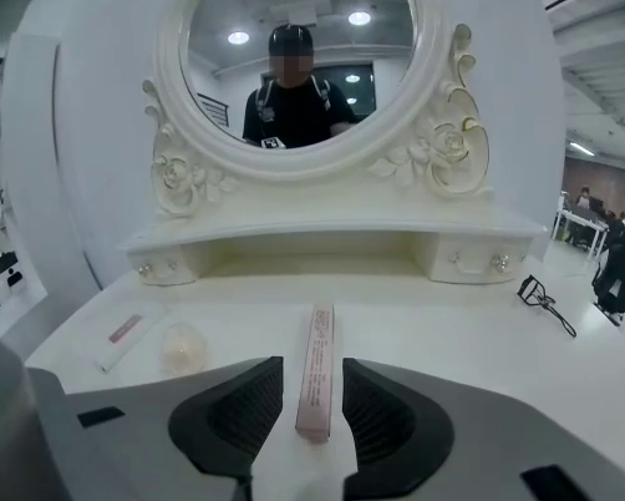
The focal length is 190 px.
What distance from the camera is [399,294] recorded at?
224 mm

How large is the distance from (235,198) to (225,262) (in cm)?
12.9

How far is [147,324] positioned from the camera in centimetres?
19.7

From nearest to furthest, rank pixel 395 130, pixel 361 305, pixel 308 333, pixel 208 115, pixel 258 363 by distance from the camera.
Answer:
1. pixel 258 363
2. pixel 308 333
3. pixel 361 305
4. pixel 395 130
5. pixel 208 115

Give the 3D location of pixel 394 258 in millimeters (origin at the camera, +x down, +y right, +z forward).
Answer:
(13, 141, 310)

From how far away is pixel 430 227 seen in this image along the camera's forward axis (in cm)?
19.7

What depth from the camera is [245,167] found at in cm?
30.9

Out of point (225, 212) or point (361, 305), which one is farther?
point (225, 212)

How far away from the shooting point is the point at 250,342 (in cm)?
17.7

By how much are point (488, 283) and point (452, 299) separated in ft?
0.26

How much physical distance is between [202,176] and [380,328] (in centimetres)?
40.0

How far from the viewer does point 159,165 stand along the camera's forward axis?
325mm

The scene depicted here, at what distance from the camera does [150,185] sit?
0.36 m

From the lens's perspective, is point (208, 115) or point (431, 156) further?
point (208, 115)

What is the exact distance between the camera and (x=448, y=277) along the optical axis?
0.737 feet

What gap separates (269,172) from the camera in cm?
30.8

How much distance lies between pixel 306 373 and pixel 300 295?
12.7 cm

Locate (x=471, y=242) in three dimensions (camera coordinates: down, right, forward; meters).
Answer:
(-0.014, 0.202, 0.198)

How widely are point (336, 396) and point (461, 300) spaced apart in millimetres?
191

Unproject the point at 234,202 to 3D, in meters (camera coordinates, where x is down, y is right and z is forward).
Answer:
(-0.094, -0.151, 0.349)

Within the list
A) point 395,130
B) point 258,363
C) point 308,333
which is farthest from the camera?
point 395,130

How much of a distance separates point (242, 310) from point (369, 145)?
0.30m
